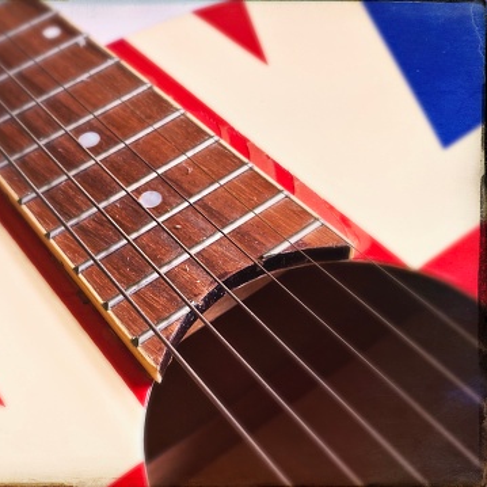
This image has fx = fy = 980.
I'd like the distance from the camera to the fret at (152, 224). Tell me briefly.
I'd say 0.268 meters.

How far away does the spot at pixel (388, 349) sit from the point where this was shot? Tell me briefly.
It's roughly 0.270 meters from the lens.

How far back from the lens is the spot at pixel (411, 125)? Tell me briefly.
Roughly 0.292 meters from the viewpoint.

Checking: how far is the spot at pixel (99, 308) from my camera right now? Tell me briefly.
Somewhere near 0.257 meters.

